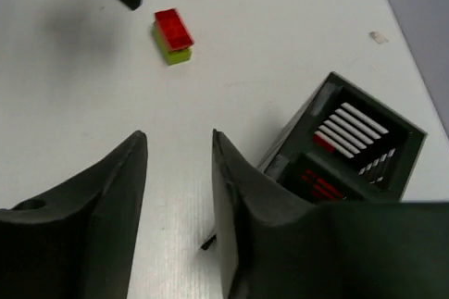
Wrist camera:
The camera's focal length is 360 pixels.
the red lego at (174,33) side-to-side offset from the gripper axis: left: 22 millimeters
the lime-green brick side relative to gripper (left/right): left
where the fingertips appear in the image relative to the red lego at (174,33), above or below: below
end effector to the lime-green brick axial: 265 millimeters
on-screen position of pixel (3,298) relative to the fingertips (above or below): below
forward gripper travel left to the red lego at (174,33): 283 millimeters
